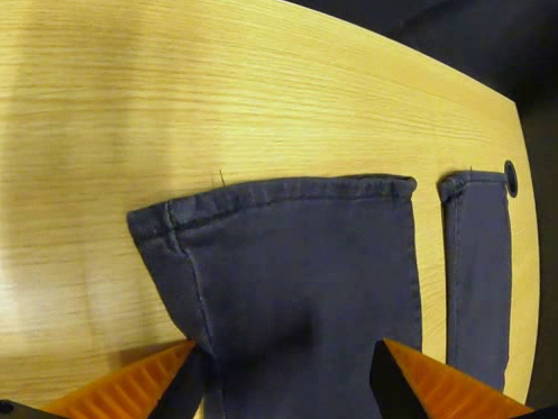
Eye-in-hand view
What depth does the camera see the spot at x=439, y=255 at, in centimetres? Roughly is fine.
Roughly 26 centimetres.
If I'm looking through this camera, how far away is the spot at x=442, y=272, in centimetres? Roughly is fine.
Roughly 26 centimetres from the viewpoint.
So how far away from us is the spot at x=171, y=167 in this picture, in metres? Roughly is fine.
Around 0.14 metres.
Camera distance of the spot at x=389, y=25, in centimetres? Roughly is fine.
Close to 58 centimetres.
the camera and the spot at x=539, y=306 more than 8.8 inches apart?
yes
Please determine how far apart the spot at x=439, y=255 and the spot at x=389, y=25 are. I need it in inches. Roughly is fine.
About 21 inches, straight-line.
